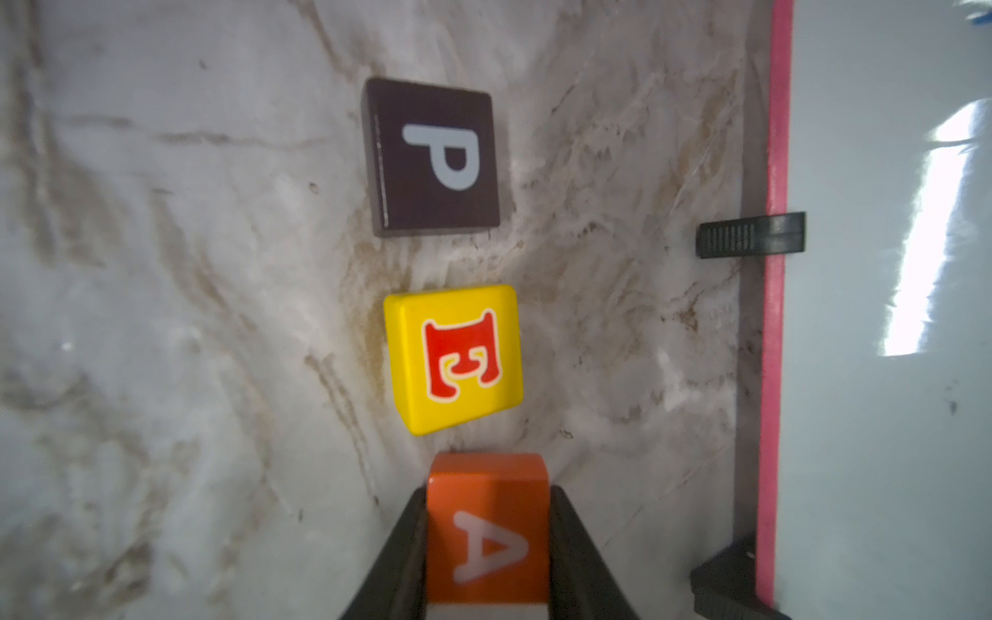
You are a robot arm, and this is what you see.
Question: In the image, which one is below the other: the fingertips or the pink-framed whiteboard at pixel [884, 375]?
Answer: The fingertips

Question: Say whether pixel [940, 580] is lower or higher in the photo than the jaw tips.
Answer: Lower

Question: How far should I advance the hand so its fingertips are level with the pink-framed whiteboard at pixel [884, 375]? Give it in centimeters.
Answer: Around 3.3 cm

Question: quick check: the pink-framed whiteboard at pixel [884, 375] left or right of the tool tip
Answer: Right

